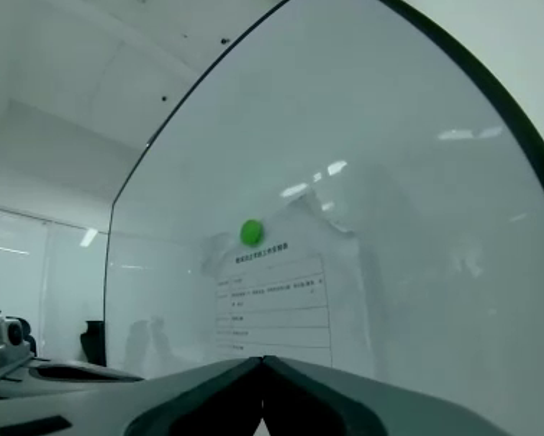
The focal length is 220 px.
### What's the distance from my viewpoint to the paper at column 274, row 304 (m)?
0.200

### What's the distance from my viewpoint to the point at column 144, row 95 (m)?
2.301

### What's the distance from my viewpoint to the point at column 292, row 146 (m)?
0.245

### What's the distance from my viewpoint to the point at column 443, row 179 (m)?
0.138

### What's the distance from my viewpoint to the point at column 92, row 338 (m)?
1.809

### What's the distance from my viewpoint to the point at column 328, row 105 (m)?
0.227

